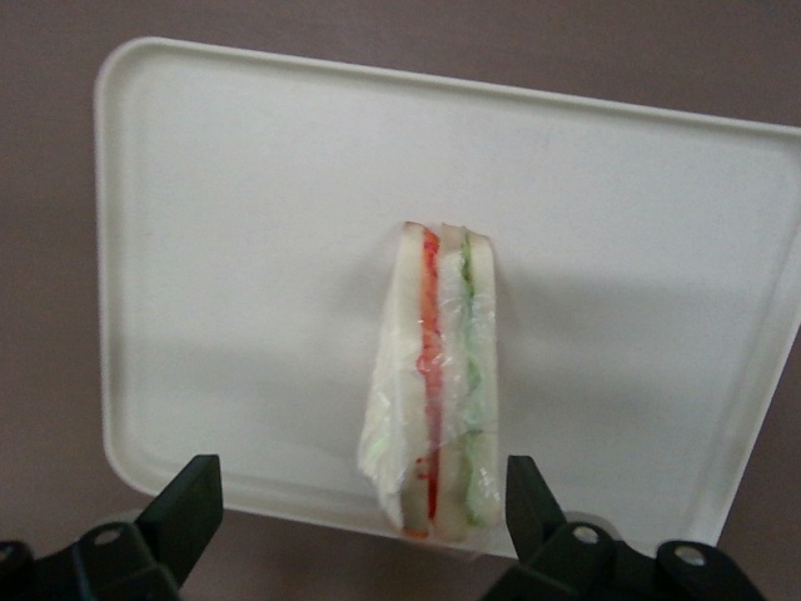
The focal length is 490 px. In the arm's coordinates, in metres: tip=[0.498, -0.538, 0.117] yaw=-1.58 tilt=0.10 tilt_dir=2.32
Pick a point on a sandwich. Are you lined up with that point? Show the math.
Sandwich: pixel (437, 401)
Going straight down, the gripper lands at: (387, 385)
Error right in the image ~ 0.023 m
Error up in the image ~ -0.004 m
Image right, in the arm's axes = (cos(yaw), sin(yaw)) = (cos(-1.58), sin(-1.58)) = (-0.009, -1.000)
Image up, in the arm's axes = (-sin(yaw), cos(yaw)) = (1.000, -0.009)
Move = error right * image right + error up * image up = 0.023 * (-0.009, -1.000) + (-0.004) * (1.000, -0.009) = (-0.004, -0.023) m
New position = tip + move = (0.498, -0.538) + (-0.004, -0.023) = (0.494, -0.561) m
Length of the move = sqrt((-0.004)**2 + (-0.023)**2) = 0.023 m
Lined up (within 0.02 m)? 0.023 >= 0.02, so no
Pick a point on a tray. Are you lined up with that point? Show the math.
Tray: pixel (250, 251)
Going straight down, the gripper lands at: (387, 385)
Error right in the image ~ -0.082 m
Error up in the image ~ 0.057 m
Image right, in the arm's axes = (cos(yaw), sin(yaw)) = (cos(-1.58), sin(-1.58)) = (-0.009, -1.000)
Image up, in the arm's axes = (-sin(yaw), cos(yaw)) = (1.000, -0.009)
Move = error right * image right + error up * image up = -0.082 * (-0.009, -1.000) + 0.057 * (1.000, -0.009) = (0.058, 0.081) m
New position = tip + move = (0.498, -0.538) + (0.058, 0.081) = (0.556, -0.457) m
Length of the move = sqrt(0.058**2 + 0.081**2) = 0.100 m
Lined up (within 0.02 m)? 0.100 >= 0.02, so no
